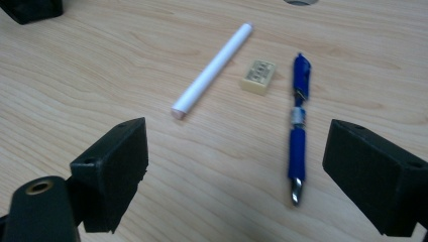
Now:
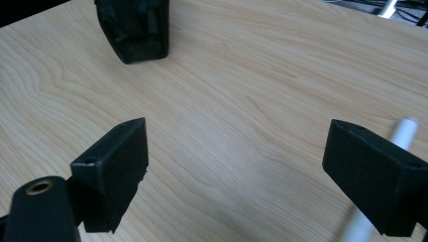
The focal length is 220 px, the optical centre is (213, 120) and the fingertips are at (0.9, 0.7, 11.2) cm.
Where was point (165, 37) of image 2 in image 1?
out of view
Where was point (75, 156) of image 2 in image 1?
out of view
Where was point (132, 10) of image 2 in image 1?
out of view
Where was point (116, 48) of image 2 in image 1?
[7, 10]
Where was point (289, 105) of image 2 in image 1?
[163, 32]
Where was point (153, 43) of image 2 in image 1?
[44, 1]
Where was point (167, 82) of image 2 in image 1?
[61, 32]
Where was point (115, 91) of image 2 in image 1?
[11, 45]
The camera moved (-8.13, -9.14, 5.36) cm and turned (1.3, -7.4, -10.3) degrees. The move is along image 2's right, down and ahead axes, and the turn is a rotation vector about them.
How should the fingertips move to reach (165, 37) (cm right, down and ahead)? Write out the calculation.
Same point in image 1: out of view, so can't triangulate
Depth by eye ~ 25.6 cm
Right of the camera = (x - centre x) * depth / focal length = (165 - 213) * 25.6 / 220 = -5.6 cm
Down from the camera = (y - centre y) * depth / focal length = (37 - 120) * 25.6 / 220 = -9.7 cm
Offset = (right, down, depth) - fingertips = (-5.6, -9.7, 25.6) - (0.9, 0.7, 11.2) = (-6.5, -10.4, 14.4) cm
If I closed now, would that point be between the fingertips? no
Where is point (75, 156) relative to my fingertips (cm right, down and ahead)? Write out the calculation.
Same point in image 1: out of view, so can't triangulate
Depth by eye ~ 19.1 cm
Right of the camera = (x - centre x) * depth / focal length = (75 - 213) * 19.1 / 220 = -12.0 cm
Down from the camera = (y - centre y) * depth / focal length = (156 - 120) * 19.1 / 220 = 3.1 cm
Offset = (right, down, depth) - fingertips = (-12.0, 3.1, 19.1) - (0.9, 0.7, 11.2) = (-12.9, 2.4, 7.9) cm
If I closed now, would that point be between the fingertips? no
